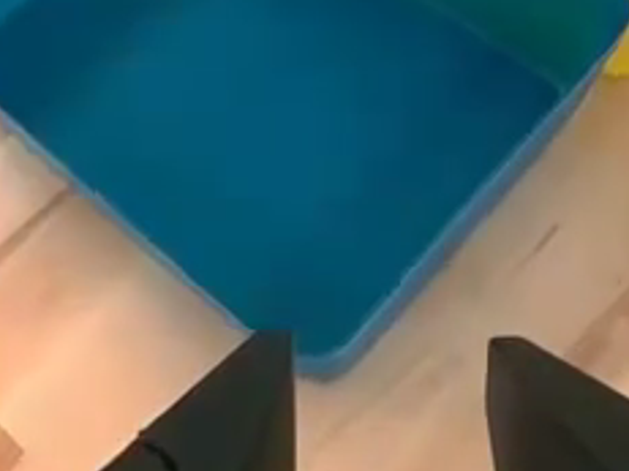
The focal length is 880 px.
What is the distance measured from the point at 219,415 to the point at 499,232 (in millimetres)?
297

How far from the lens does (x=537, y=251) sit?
14.19 inches

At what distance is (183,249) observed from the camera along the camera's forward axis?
37.0 cm

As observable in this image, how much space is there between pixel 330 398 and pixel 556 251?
0.361 feet

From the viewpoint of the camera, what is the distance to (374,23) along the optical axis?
40.9 centimetres

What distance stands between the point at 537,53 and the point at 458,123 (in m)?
0.048

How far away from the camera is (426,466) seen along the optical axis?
329 mm

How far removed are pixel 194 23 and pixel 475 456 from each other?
232 mm

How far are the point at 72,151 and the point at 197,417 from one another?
0.330 metres

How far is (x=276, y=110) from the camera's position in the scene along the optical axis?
1.293ft

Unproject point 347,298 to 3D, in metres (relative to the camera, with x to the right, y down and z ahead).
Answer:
(0.013, 0.025, 0.358)

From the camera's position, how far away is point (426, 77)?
0.396 meters

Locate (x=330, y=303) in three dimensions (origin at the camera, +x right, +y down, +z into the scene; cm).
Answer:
(0.7, 2.7, 35.7)

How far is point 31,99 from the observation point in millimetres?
402

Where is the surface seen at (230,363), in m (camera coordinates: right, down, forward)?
(-0.009, 0.014, 0.095)

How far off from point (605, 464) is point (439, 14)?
358mm

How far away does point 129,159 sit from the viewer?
1.273ft

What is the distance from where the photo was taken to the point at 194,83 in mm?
402
